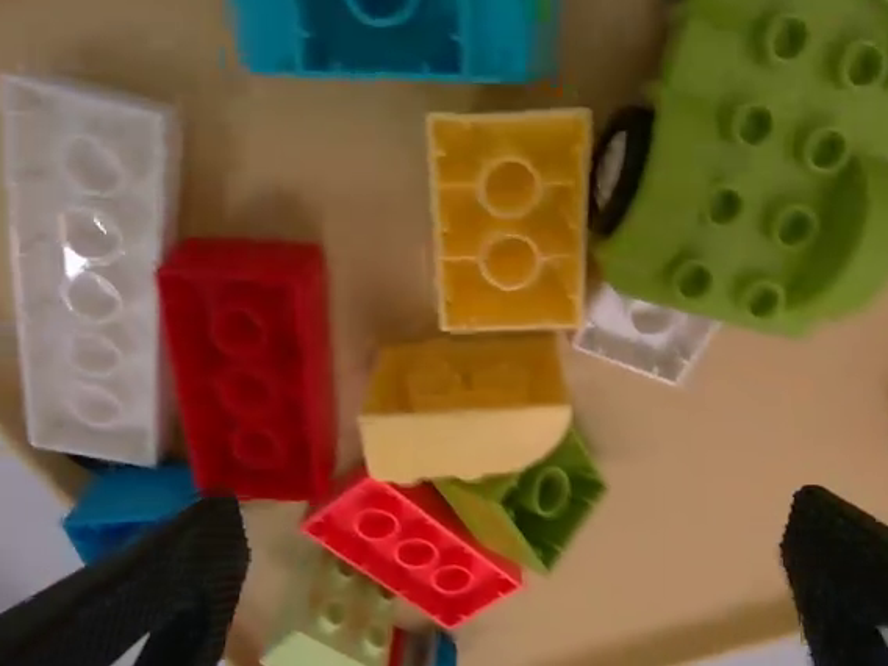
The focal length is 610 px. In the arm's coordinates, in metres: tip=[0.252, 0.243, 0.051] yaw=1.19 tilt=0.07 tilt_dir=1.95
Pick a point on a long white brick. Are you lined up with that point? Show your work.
Long white brick: pixel (86, 268)
Spot straight below the gripper: (501, 319)
Gap right in the picture ~ -0.096 m
Gap up in the picture ~ 0.022 m
Picture right, in the arm's axes = (cos(yaw), sin(yaw)) = (cos(1.19), sin(1.19)) = (0.372, 0.928)
Picture up, in the arm's axes = (-sin(yaw), cos(yaw)) = (-0.928, 0.372)
Move = gap right * picture right + gap up * picture up = -0.096 * (0.372, 0.928) + 0.022 * (-0.928, 0.372) = (-0.056, -0.081) m
Target = tip + move = (0.252, 0.243) + (-0.056, -0.081) = (0.196, 0.162) m
Length of the move = sqrt((-0.056)**2 + (-0.081)**2) = 0.098 m
Lined up (within 0.02 m)? 0.098 >= 0.02, so no
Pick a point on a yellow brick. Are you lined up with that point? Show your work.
Yellow brick: pixel (510, 271)
Spot straight below the gripper: (501, 319)
Gap right in the picture ~ 0.002 m
Gap up in the picture ~ 0.021 m
Picture right, in the arm's axes = (cos(yaw), sin(yaw)) = (cos(1.19), sin(1.19)) = (0.372, 0.928)
Picture up, in the arm's axes = (-sin(yaw), cos(yaw)) = (-0.928, 0.372)
Move = gap right * picture right + gap up * picture up = 0.002 * (0.372, 0.928) + 0.021 * (-0.928, 0.372) = (-0.019, 0.010) m
Target = tip + move = (0.252, 0.243) + (-0.019, 0.010) = (0.233, 0.253) m
Length of the move = sqrt((-0.019)**2 + 0.010**2) = 0.021 m
Lined up (within 0.02 m)? 0.021 >= 0.02, so no
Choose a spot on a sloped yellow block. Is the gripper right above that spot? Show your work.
Sloped yellow block: pixel (468, 411)
Spot straight below the gripper: (501, 319)
Gap right in the picture ~ -0.009 m
Gap up in the picture ~ -0.011 m
Picture right, in the arm's axes = (cos(yaw), sin(yaw)) = (cos(1.19), sin(1.19)) = (0.372, 0.928)
Picture up, in the arm's axes = (-sin(yaw), cos(yaw)) = (-0.928, 0.372)
Move = gap right * picture right + gap up * picture up = -0.009 * (0.372, 0.928) + (-0.011) * (-0.928, 0.372) = (0.007, -0.012) m
Target = tip + move = (0.252, 0.243) + (0.007, -0.012) = (0.259, 0.231) m
Length of the move = sqrt(0.007**2 + (-0.012)**2) = 0.014 m
Lined up (within 0.02 m)? 0.014 < 0.02, so yes
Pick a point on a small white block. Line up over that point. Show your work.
Small white block: pixel (644, 333)
Spot straight below the gripper: (501, 319)
Gap right in the picture ~ 0.037 m
Gap up in the picture ~ 0.000 m
Picture right, in the arm's axes = (cos(yaw), sin(yaw)) = (cos(1.19), sin(1.19)) = (0.372, 0.928)
Picture up, in the arm's axes = (-sin(yaw), cos(yaw)) = (-0.928, 0.372)
Move = gap right * picture right + gap up * picture up = 0.037 * (0.372, 0.928) + 0.000 * (-0.928, 0.372) = (0.014, 0.034) m
Target = tip + move = (0.252, 0.243) + (0.014, 0.034) = (0.266, 0.277) m
Length of the move = sqrt(0.014**2 + 0.034**2) = 0.037 m
Lined up before the move (within 0.02 m)? 0.037 >= 0.02, so no
